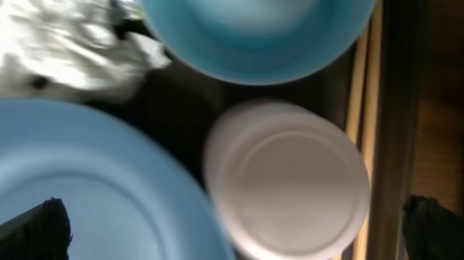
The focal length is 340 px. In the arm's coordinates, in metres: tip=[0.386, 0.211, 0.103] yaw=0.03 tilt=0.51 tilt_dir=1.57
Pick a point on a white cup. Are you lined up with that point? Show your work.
White cup: at (286, 178)
Going straight down, the gripper lands at: (227, 208)
Offset right in the image ≈ 0.020 m
Offset up in the image ≈ 0.011 m
Image right, in the arm's axes = (cos(yaw), sin(yaw)) = (cos(0.03), sin(0.03)) = (1.000, 0.030)
Image up, in the arm's axes = (-sin(yaw), cos(yaw)) = (-0.030, 1.000)
Move = offset right × image right + offset up × image up = 0.020 × (1.000, 0.030) + 0.011 × (-0.030, 1.000) = (0.020, 0.012) m
Goal = tip + move = (0.386, 0.211) + (0.020, 0.012) = (0.406, 0.223) m
Distance to move = √(0.020² + 0.012²) = 0.023 m
Lined up (within 0.02 m)? 0.023 ≥ 0.02, so no
